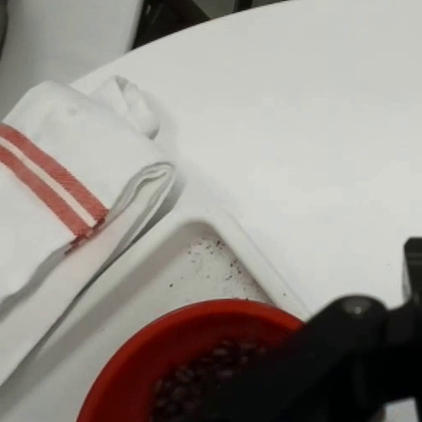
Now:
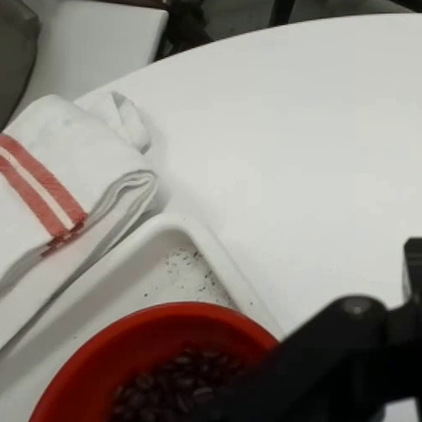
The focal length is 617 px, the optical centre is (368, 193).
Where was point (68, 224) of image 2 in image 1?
[90, 221]
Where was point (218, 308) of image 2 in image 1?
[252, 303]
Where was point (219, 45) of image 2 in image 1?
[215, 24]
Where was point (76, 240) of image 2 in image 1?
[97, 236]
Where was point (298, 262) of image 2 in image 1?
[321, 248]
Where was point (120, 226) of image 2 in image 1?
[141, 219]
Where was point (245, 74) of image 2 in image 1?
[251, 54]
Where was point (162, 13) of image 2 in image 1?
out of view
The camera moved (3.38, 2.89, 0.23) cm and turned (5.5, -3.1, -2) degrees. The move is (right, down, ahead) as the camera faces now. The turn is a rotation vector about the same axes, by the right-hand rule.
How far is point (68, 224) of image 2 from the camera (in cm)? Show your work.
Match in image 1: (90, 221)
Lens distortion: small
Corrected for the turn = (90, 221) rotated by (-5.5, 3.1, 2) degrees = (125, 270)
Shift in x = 125 - 68 = 57 px
Pixels from centre = 125 - 368 = -243 px
Depth = (focal length * move right - pixels from centre * move ahead) / shift = (617 * 3.38 - (-243) * 0.23) / 57 = (2085.46 - (-55.89)) / 57 = 2141.35 / 57 = 37.6 cm
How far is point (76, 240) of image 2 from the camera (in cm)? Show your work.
Match in image 1: (97, 236)
Lens distortion: small
Corrected for the turn = (97, 236) rotated by (-5.5, 3.1, 2) degrees = (131, 286)
Shift in x = 131 - 76 = 55 px
Pixels from centre = 131 - 368 = -237 px
Depth = (focal length * move right - pixels from centre * move ahead) / shift = (617 * 3.38 - (-237) * 0.23) / 55 = (2085.46 - (-54.51)) / 55 = 2139.97 / 55 = 38.9 cm
